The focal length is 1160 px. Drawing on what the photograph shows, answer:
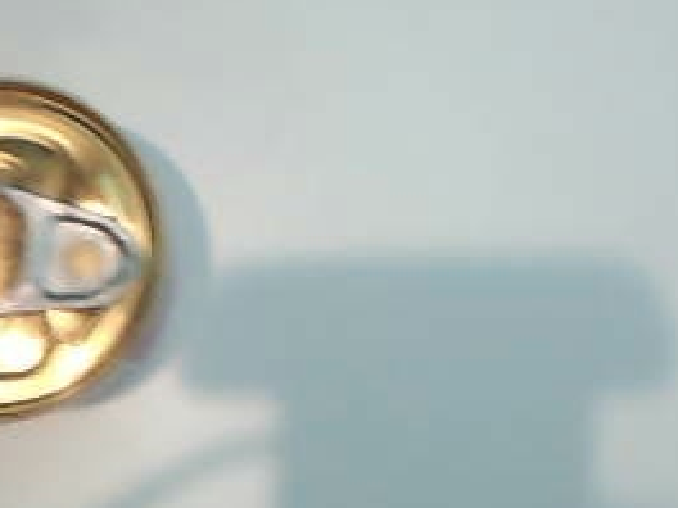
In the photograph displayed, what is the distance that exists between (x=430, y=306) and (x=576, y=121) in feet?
0.147

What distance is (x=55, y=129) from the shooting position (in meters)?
0.184

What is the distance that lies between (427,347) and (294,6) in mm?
71

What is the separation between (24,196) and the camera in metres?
0.182

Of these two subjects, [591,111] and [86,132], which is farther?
[591,111]

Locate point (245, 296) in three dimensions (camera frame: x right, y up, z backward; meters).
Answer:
(-0.018, -0.008, -0.220)

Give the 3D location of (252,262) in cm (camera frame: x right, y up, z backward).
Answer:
(-1.6, -0.2, -22.1)

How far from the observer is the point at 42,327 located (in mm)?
179

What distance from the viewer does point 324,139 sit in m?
0.226

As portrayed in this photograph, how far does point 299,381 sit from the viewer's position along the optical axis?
21.8 cm

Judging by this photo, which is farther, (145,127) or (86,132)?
(145,127)

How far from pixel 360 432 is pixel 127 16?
9.2cm

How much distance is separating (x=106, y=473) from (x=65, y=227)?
54mm

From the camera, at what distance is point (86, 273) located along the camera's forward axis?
0.181m

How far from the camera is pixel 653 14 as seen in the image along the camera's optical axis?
23.6cm

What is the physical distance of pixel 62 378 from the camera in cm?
17.8

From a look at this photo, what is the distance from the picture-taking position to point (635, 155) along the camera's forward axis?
230mm

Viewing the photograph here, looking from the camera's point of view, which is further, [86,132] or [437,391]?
[437,391]

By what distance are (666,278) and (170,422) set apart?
3.77 inches

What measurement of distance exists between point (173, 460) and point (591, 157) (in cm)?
9.7

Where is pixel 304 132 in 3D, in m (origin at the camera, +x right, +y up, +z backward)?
(-0.007, 0.023, -0.226)
